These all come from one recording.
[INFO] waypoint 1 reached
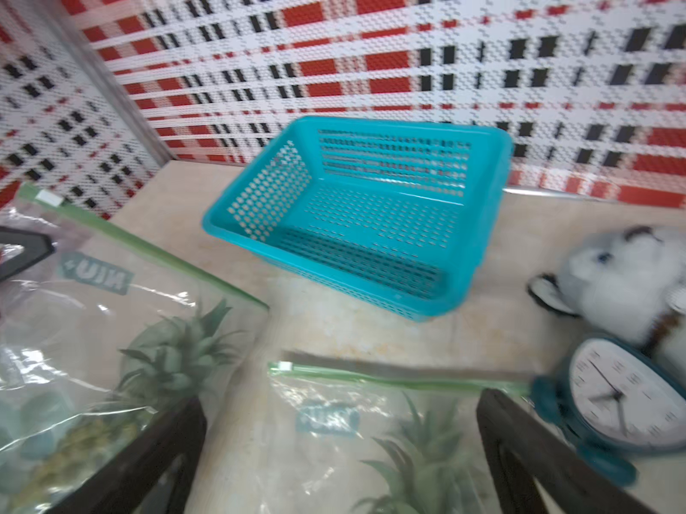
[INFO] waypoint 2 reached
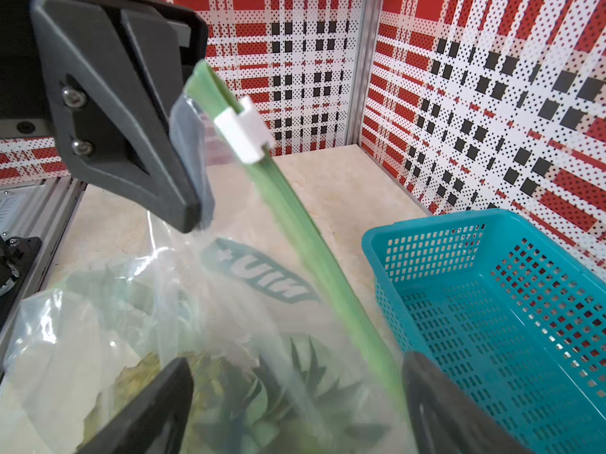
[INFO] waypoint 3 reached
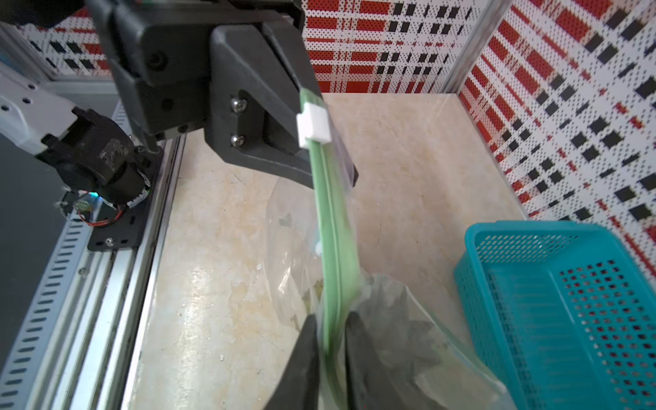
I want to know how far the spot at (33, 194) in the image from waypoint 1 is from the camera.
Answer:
22.9 cm
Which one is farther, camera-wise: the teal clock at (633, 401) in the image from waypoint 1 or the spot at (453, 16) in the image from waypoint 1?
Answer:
The spot at (453, 16) in the image from waypoint 1
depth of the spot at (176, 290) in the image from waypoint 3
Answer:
35.3 cm
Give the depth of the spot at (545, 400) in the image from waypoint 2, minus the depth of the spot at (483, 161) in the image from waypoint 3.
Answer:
-22.2 cm
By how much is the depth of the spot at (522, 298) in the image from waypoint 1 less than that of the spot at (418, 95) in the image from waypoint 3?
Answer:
30.6 cm
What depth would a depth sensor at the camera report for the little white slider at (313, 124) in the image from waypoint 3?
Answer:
9.1 cm
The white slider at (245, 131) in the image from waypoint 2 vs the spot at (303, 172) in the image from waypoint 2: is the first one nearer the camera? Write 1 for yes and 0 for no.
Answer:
1
